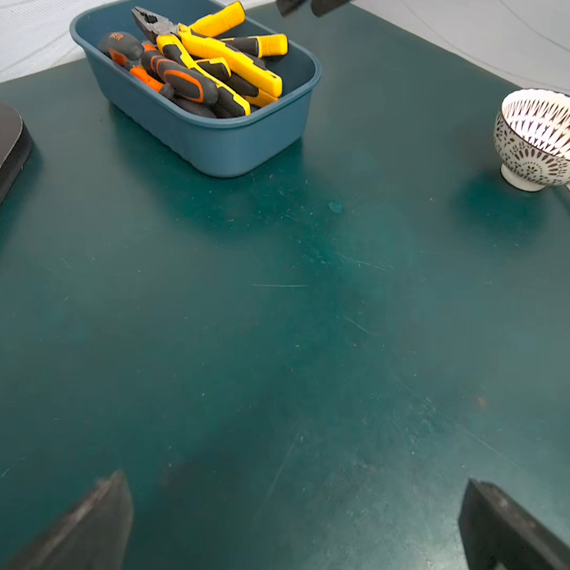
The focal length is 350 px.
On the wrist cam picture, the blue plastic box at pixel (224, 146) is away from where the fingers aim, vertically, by 2.5 inches up.
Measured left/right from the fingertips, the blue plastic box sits 2.5 inches left.
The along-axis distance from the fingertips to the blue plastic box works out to 10.6 inches.
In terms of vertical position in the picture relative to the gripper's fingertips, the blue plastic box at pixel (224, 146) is further up.
